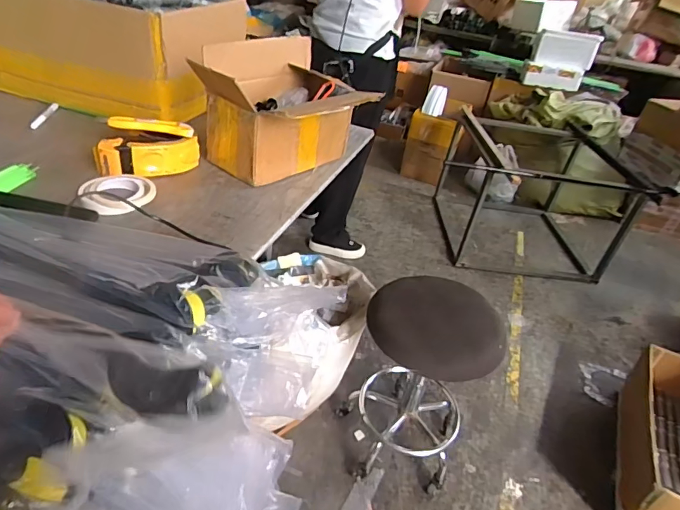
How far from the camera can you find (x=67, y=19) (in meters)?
0.870

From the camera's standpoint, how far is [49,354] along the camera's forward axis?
24.2 cm

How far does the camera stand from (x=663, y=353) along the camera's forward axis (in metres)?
1.251

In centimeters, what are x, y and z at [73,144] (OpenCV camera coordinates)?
(-50.1, -20.8, 85.2)

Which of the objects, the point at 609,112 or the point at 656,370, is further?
the point at 609,112

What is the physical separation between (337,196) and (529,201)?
100.3cm

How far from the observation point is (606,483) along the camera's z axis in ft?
3.669

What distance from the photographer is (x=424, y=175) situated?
2.351m

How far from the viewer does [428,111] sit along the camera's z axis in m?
2.363

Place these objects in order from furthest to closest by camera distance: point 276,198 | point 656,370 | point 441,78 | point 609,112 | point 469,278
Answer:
point 441,78 → point 609,112 → point 469,278 → point 656,370 → point 276,198

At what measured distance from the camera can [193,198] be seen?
2.446 feet

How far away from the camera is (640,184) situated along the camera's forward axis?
2126mm

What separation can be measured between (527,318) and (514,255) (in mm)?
387

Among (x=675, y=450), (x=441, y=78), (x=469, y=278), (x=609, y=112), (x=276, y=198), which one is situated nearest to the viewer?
(x=276, y=198)

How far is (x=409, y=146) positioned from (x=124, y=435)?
230.8 cm

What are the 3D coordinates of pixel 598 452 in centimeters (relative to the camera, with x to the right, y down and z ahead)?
(69.6, 53.2, 121.9)

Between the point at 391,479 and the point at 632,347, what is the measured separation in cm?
95.6

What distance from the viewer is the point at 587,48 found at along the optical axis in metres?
2.241

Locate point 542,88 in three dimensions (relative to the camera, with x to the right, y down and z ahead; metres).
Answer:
(1.054, -0.866, 2.355)

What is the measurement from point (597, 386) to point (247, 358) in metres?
1.329

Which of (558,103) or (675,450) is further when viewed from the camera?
(558,103)

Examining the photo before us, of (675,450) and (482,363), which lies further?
(675,450)

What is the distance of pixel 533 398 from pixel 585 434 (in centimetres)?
15.9
